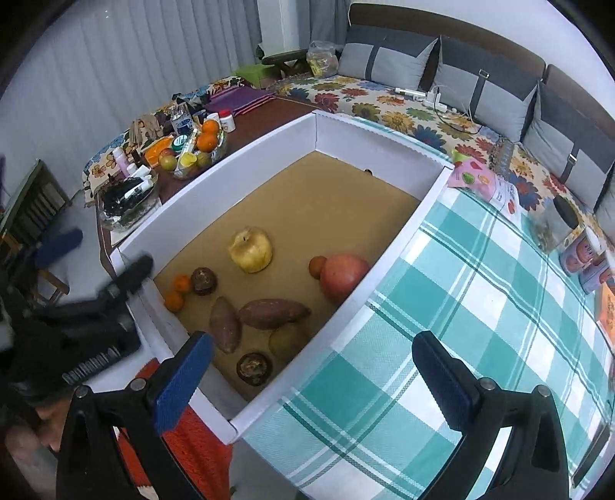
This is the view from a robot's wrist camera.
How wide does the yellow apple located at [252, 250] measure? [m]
Around 0.062 meters across.
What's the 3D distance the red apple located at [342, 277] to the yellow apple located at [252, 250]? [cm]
Somewhere around 12.8 centimeters.
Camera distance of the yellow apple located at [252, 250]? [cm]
Approximately 31.6 centimeters.
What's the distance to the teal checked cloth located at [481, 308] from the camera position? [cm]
The teal checked cloth located at [481, 308] sits about 30.3 centimeters away.
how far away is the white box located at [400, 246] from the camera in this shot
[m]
Close to 0.251 meters.
